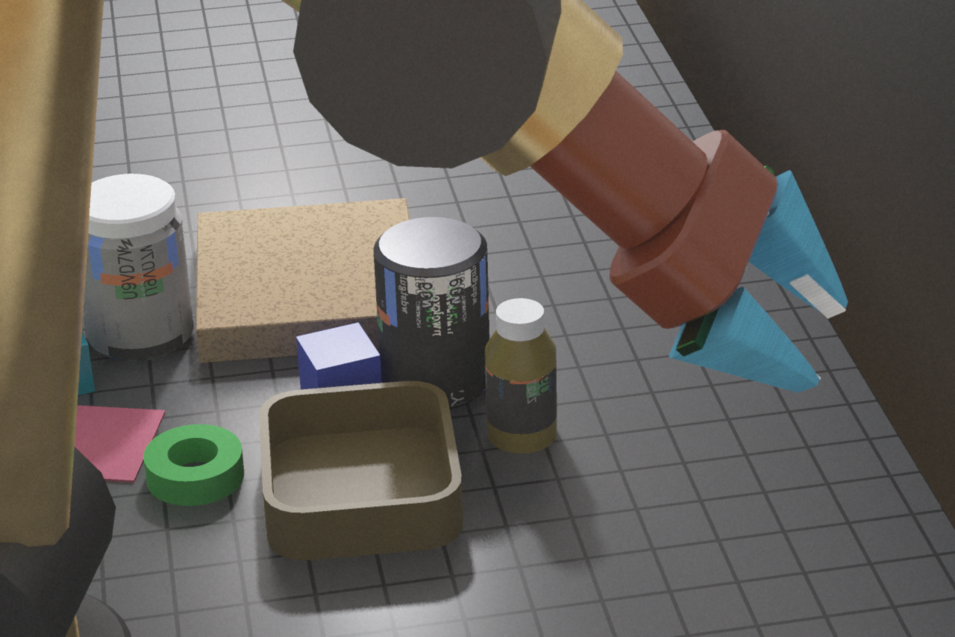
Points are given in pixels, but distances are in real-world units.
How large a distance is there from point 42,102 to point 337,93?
0.506 ft

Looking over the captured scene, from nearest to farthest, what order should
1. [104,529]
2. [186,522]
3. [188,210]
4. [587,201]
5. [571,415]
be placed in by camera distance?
[587,201], [104,529], [186,522], [571,415], [188,210]

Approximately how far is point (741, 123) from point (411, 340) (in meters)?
0.717

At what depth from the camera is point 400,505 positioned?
1326mm

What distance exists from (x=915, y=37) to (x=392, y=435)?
0.481 metres

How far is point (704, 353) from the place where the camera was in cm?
98.7

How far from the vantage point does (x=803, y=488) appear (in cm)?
138.9

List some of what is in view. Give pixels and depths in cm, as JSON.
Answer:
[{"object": "tray", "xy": [359, 471], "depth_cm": 141.1}]

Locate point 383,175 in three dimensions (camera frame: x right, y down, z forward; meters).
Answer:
(-0.074, -0.113, 1.751)

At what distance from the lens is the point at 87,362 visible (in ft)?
4.876

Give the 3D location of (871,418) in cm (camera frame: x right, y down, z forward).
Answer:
(25.7, 6.5, 145.1)

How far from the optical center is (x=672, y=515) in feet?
4.492

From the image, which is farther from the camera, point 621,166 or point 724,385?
point 724,385

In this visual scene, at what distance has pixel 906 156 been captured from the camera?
1632 mm

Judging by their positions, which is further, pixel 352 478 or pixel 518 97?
pixel 352 478

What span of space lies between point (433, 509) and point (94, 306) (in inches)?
12.57

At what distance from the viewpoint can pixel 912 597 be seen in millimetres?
1296

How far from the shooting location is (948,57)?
152.5 cm
